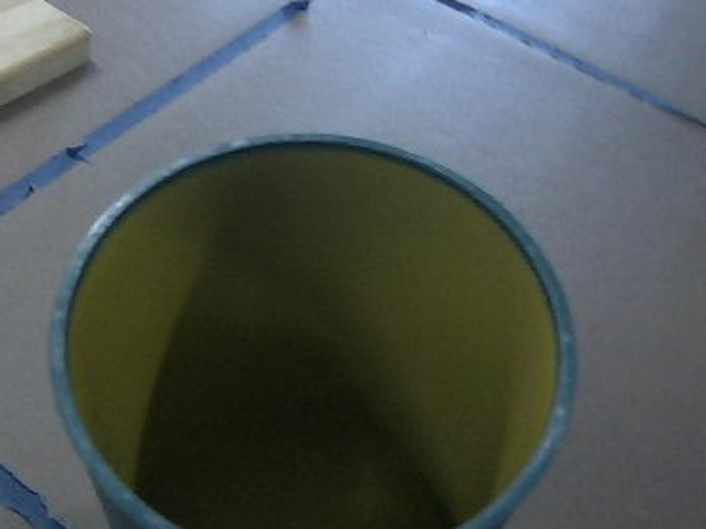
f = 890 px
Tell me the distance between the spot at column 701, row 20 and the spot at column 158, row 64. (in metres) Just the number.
0.378

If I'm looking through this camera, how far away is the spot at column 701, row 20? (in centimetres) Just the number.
61.0

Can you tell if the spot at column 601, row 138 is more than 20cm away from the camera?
Yes

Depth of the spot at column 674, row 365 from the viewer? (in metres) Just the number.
0.368

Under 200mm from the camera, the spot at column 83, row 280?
Yes

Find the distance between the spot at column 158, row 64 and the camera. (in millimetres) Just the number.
422

